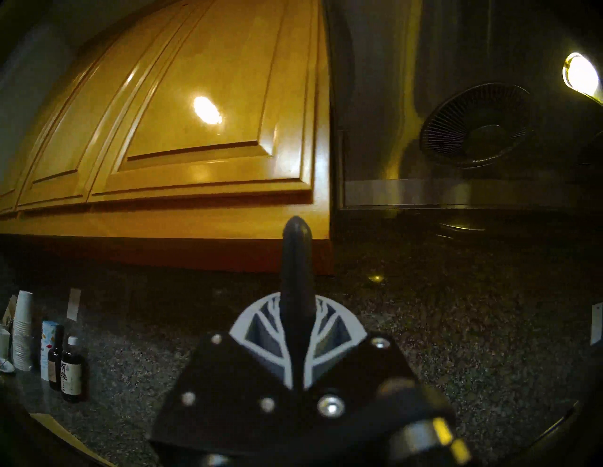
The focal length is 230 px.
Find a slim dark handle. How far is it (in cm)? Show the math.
Pixel: (298, 302)
Opposite edges: (279, 303), (315, 303)
Span in pixels = 315 − 279 = 36 px
True span ≈ 1.6 cm
Depth = focal length × true span ÷ span in pixels = 230 × 1.6 ÷ 36 = 10.2 cm
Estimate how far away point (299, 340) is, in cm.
9.5
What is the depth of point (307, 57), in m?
0.373
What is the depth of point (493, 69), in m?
0.241
